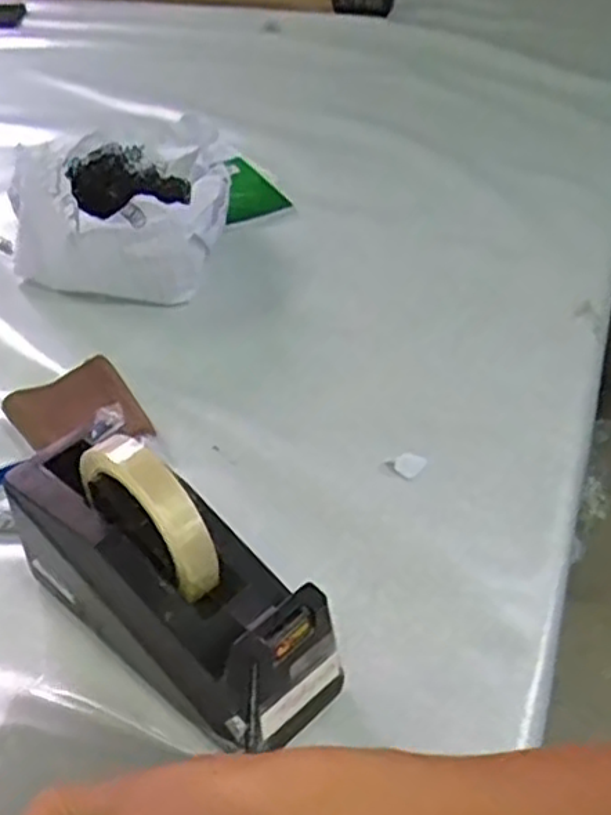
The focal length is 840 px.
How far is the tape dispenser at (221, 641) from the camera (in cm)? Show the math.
Edges: (19, 464), (319, 715)
Real size ≈ 21.3 cm
Size in pixels = √((319 − 19)² + (715 − 464)²) = 391 px
Depth = focal length × real size ÷ size in pixels = 840 × 21.3 ÷ 391 = 45.8 cm
